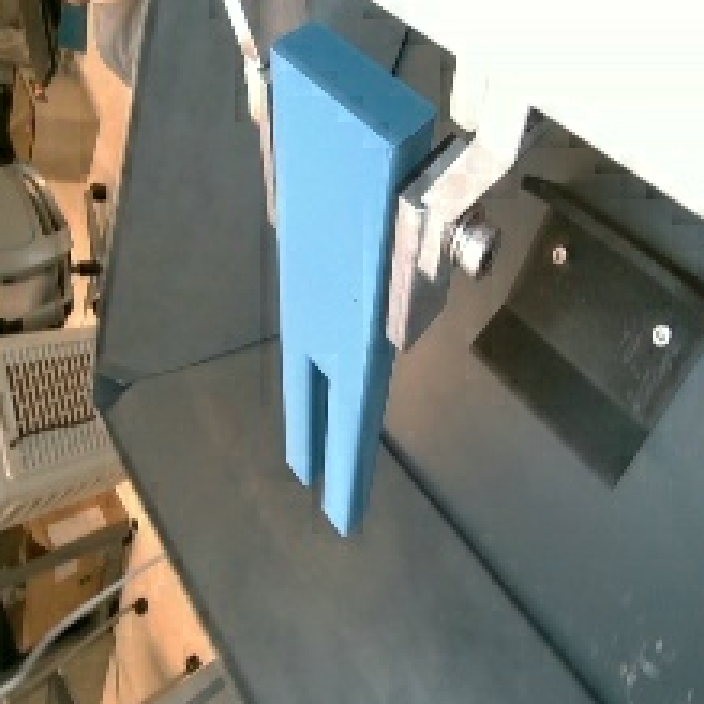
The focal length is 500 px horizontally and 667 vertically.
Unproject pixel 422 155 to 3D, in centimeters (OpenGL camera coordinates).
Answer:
(1.5, 3.1, -10.7)

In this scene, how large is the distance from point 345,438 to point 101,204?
255.6 cm

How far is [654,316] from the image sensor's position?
1.100 ft

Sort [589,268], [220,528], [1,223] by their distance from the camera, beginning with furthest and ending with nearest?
[1,223]
[220,528]
[589,268]

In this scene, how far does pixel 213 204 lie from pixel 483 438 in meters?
0.300

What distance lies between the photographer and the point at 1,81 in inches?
107.71

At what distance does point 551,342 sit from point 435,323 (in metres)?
0.101

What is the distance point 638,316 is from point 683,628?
162mm

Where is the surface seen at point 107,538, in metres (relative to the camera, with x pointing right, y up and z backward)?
(-1.149, -0.659, -2.293)

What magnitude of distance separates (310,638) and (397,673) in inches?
2.99

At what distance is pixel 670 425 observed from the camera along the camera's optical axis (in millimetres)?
342

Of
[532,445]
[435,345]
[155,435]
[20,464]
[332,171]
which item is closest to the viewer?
[332,171]

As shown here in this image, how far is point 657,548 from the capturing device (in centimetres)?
35.3

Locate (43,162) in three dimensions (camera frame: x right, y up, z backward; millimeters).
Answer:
(-1439, 664, -2256)

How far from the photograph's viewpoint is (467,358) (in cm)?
42.8

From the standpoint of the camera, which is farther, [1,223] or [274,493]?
[1,223]

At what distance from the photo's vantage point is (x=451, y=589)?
0.423 m

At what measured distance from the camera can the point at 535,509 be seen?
0.405m

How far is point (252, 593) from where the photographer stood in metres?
0.449

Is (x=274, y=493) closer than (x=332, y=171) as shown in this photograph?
No

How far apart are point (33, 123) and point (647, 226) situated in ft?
8.175

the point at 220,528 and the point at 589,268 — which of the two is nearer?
the point at 589,268

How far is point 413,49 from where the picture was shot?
43.1 centimetres
